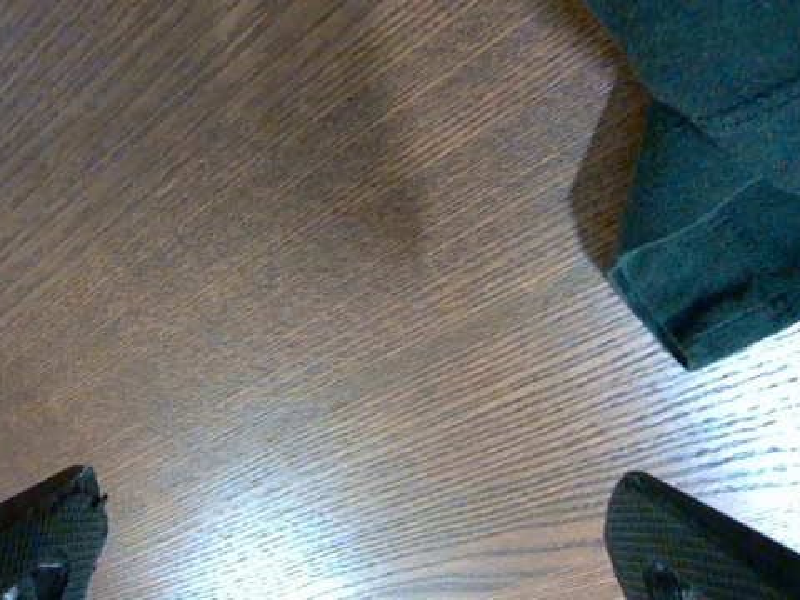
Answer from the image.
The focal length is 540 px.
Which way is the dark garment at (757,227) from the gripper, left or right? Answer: right
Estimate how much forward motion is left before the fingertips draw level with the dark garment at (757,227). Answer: 46 millimetres
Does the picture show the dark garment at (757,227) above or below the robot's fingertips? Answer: above
